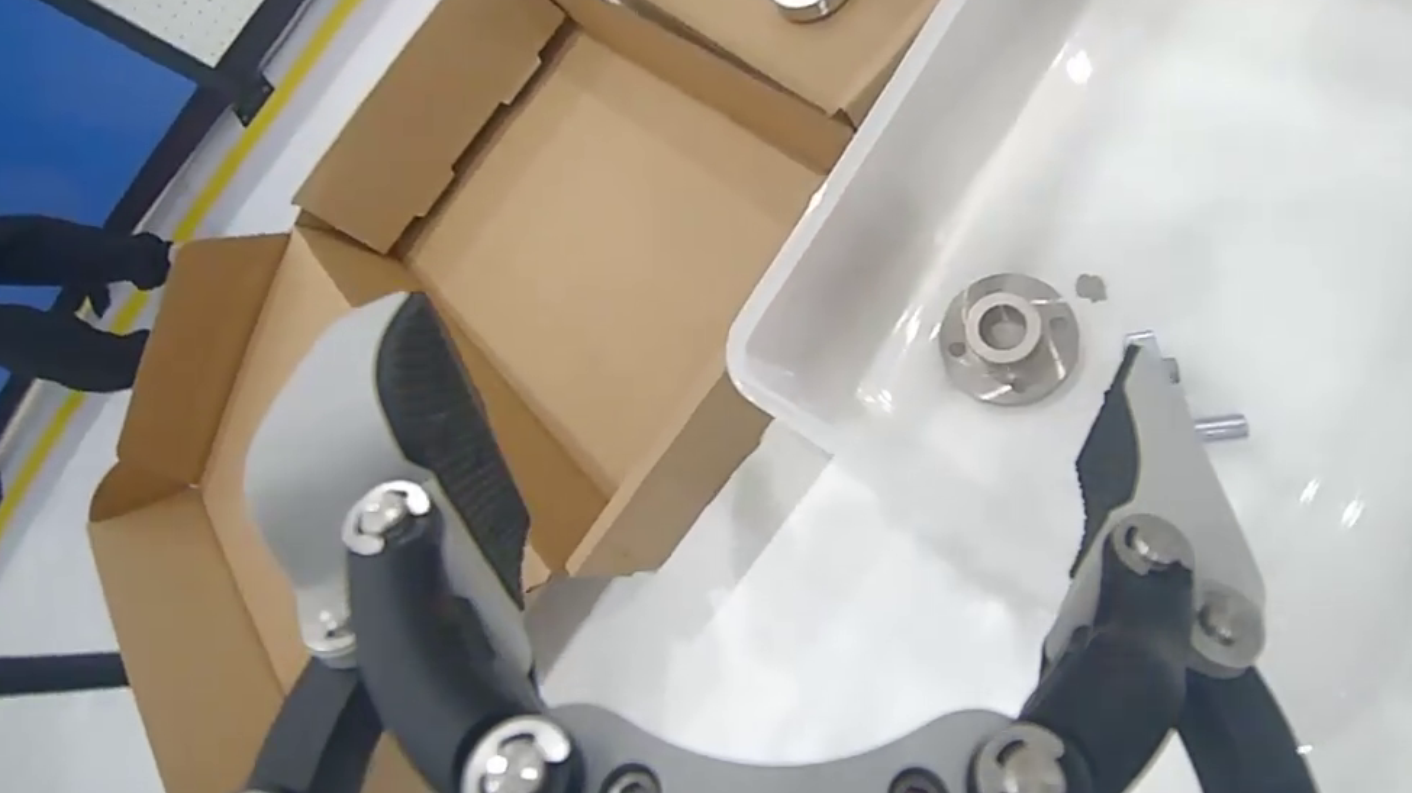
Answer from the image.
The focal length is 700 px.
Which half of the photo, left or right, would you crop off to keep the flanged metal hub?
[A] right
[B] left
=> B
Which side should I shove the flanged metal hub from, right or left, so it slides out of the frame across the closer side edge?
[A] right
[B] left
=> B
